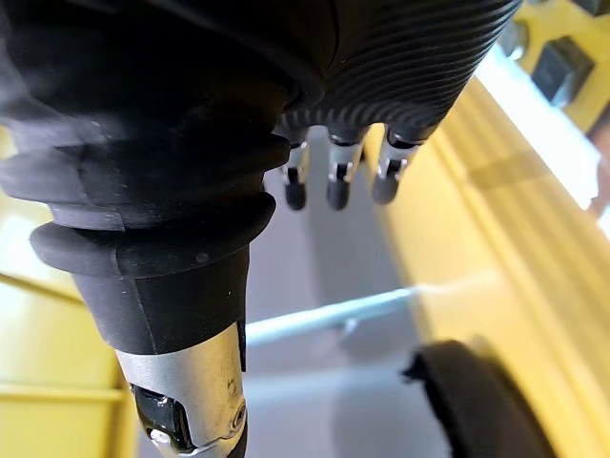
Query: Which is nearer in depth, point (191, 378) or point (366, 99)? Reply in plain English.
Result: Point (191, 378) and point (366, 99) differ in depth, and the closer of them is point (191, 378).
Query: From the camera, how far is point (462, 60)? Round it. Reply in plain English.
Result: The range from the camera to point (462, 60) is 3 in.
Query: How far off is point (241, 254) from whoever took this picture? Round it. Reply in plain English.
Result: Point (241, 254) has a depth from the camera of 3 in.
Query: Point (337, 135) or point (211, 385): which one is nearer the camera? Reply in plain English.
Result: In the comparison between point (337, 135) and point (211, 385), the closer to the camera is point (211, 385).
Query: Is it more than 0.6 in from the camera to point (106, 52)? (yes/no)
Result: Yes
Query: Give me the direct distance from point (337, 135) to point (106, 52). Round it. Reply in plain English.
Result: The distance from point (337, 135) to point (106, 52) is 5 in.
